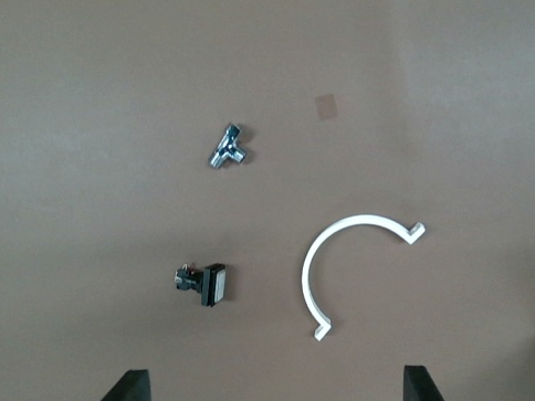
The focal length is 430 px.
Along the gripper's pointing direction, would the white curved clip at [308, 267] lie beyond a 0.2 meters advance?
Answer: Yes
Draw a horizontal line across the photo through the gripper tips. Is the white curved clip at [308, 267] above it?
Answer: Yes.
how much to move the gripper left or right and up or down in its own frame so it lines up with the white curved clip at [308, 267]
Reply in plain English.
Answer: Move the gripper 0.013 meters right and 0.042 meters down.
